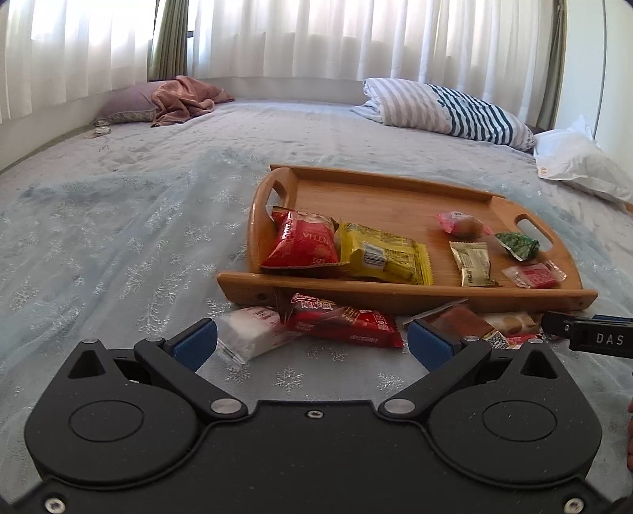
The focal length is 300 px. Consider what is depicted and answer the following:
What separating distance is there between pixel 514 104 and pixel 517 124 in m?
0.471

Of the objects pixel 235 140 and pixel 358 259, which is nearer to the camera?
pixel 358 259

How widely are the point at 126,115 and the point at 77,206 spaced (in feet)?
2.780

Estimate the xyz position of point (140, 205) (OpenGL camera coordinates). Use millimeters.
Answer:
(-210, 52, -309)

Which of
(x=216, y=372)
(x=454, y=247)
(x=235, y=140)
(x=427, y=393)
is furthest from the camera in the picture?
(x=235, y=140)

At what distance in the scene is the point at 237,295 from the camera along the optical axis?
200 millimetres

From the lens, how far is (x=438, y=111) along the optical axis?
1064 mm

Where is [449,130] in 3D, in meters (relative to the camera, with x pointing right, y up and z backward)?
(0.563, 0.497, -1.077)

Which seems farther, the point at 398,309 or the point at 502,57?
the point at 502,57

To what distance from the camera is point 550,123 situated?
4.269 ft

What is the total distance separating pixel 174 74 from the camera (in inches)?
48.66

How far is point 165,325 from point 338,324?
0.114m

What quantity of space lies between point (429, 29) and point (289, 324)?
68.23 inches

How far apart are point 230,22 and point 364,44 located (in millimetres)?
755

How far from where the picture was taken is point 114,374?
6.3cm

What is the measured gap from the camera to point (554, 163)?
80.6 cm

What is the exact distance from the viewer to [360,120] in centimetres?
107.3

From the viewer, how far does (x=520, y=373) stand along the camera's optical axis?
0.064 m

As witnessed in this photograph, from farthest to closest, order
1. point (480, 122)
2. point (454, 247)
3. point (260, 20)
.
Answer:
1. point (260, 20)
2. point (480, 122)
3. point (454, 247)

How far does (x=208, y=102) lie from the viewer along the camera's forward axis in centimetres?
107.4

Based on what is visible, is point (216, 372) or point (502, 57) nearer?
point (216, 372)

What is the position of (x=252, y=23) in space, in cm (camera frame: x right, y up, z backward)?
(-34.1, 123.4, -124.1)

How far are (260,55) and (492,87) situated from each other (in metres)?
1.363
